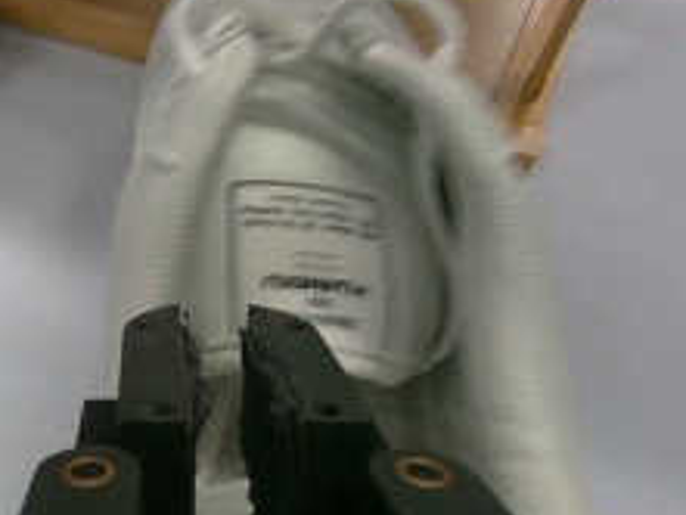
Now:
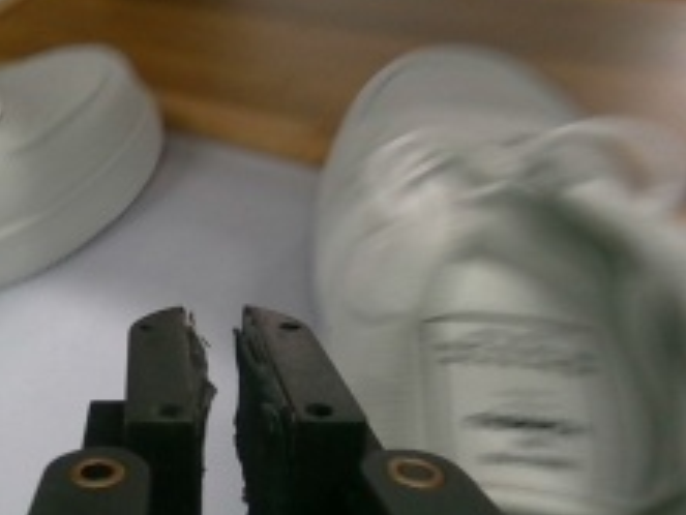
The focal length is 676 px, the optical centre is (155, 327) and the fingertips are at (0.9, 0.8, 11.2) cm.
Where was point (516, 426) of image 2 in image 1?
[311, 286]
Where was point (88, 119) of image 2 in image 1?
out of view
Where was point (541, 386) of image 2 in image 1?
[334, 250]
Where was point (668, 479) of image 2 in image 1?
[450, 340]
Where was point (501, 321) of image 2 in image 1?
[300, 188]
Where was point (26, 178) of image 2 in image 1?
out of view
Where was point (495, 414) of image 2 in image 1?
[292, 275]
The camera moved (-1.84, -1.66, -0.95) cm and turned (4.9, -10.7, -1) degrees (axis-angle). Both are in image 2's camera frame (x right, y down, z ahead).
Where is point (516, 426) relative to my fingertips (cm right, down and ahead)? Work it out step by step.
Match in image 1: (311, 286)
Lens distortion: small
Without the rotation = (311, 286) rotated by (-4.9, 10.7, 1) degrees = (452, 347)
Parallax in y = 347 - 426 = -79 px
Pixels from centre = 347 - 327 = 20 px
Depth = (focal length * move down - pixels from centre * move ahead) / parallax = (676 * (-1.66) - 20 * (-0.95)) / (-79) = (-1122.16 - (-19)) / (-79) = -1103.16 / (-79) = 14.0 cm
Right of the camera = (x - centre x) * depth / focal length = (516 - 155) * 14.0 / 676 = 7.5 cm
Down from the camera = (y - centre y) * depth / focal length = (426 - 327) * 14.0 / 676 = 2.1 cm
From the fingertips = (right, down, depth) - fingertips = (7.5, 2.1, 14.0) - (0.9, 0.8, 11.2) = (6.6, 1.3, 2.8) cm
Between the fingers? no
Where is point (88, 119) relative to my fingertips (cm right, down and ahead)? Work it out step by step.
Match in image 1: out of view, so can't triangulate
Depth by eye ~ 28.9 cm
Right of the camera = (x - centre x) * depth / focal length = (88 - 155) * 28.9 / 676 = -2.9 cm
Down from the camera = (y - centre y) * depth / focal length = (119 - 327) * 28.9 / 676 = -8.9 cm
From the fingertips = (right, down, depth) - fingertips = (-2.9, -8.9, 28.9) - (0.9, 0.8, 11.2) = (-3.8, -9.7, 17.7) cm
Between the fingers? no
